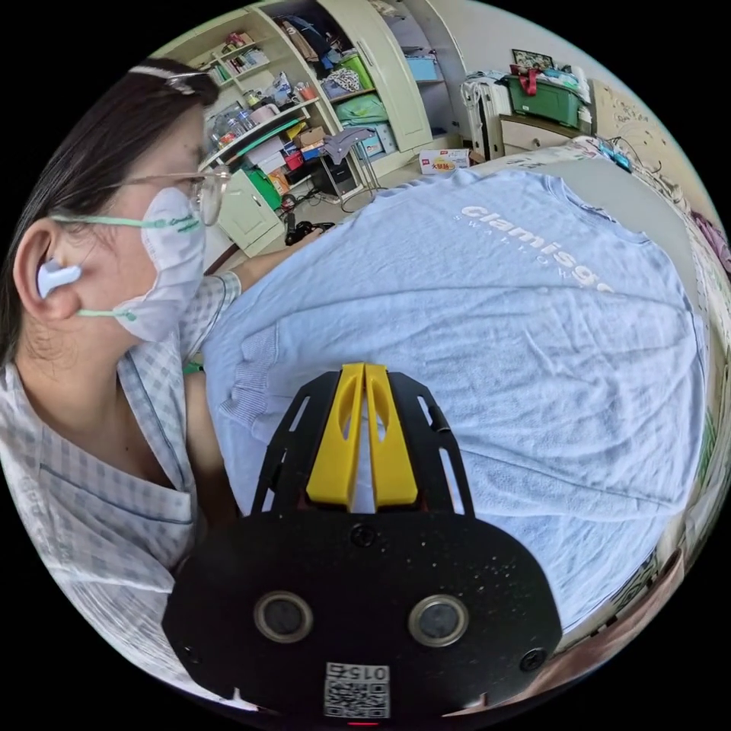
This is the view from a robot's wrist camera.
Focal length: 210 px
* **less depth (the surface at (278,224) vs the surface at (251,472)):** the surface at (251,472)
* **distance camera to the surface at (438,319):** 16 cm
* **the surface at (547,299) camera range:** 14 cm
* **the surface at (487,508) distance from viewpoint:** 10 cm
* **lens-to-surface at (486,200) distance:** 22 cm
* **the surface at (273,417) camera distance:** 17 cm
